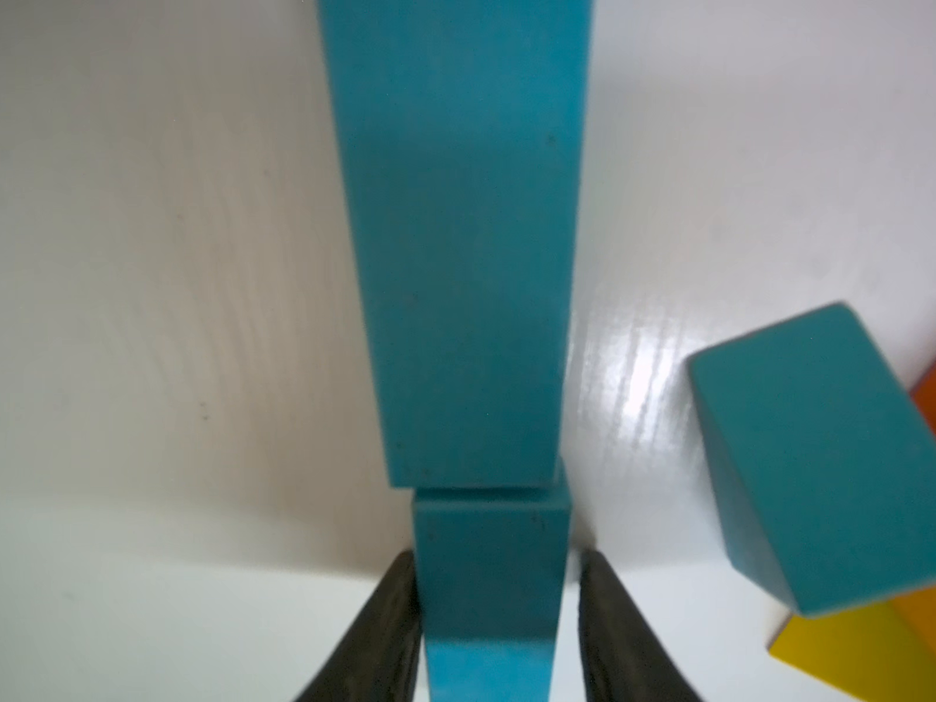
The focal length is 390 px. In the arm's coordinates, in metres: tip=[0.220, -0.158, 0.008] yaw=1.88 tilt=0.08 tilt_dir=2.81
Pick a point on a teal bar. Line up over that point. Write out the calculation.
Teal bar: at (488, 577)
Going straight down, the gripper lands at: (501, 571)
Offset right in the picture ≈ -0.003 m
Offset up in the picture ≈ 0.016 m
Picture right, in the arm's axes = (cos(yaw), sin(yaw)) = (cos(1.88), sin(1.88)) = (-0.304, 0.953)
Picture up, in the arm's axes = (-sin(yaw), cos(yaw)) = (-0.953, -0.304)
Move = offset right × picture right + offset up × picture up = -0.003 × (-0.304, 0.953) + 0.016 × (-0.953, -0.304) = (-0.014, -0.008) m
Target = tip + move = (0.220, -0.158) + (-0.014, -0.008) = (0.206, -0.166) m
Distance to move = √((-0.014)² + (-0.008)²) = 0.016 m
Lined up already (within 0.02 m)? 0.016 < 0.02, so yes
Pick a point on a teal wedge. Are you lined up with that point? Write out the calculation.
Teal wedge: at (839, 461)
Going straight down, the gripper lands at: (501, 571)
Offset right in the picture ≈ 0.055 m
Offset up in the picture ≈ 0.042 m
Picture right, in the arm's axes = (cos(yaw), sin(yaw)) = (cos(1.88), sin(1.88)) = (-0.304, 0.953)
Picture up, in the arm's axes = (-sin(yaw), cos(yaw)) = (-0.953, -0.304)
Move = offset right × picture right + offset up × picture up = 0.055 × (-0.304, 0.953) + 0.042 × (-0.953, -0.304) = (-0.057, 0.040) m
Target = tip + move = (0.220, -0.158) + (-0.057, 0.040) = (0.163, -0.118) m
Distance to move = √((-0.057)² + 0.040²) = 0.070 m
Lined up (within 0.02 m)? 0.070 ≥ 0.02, so no
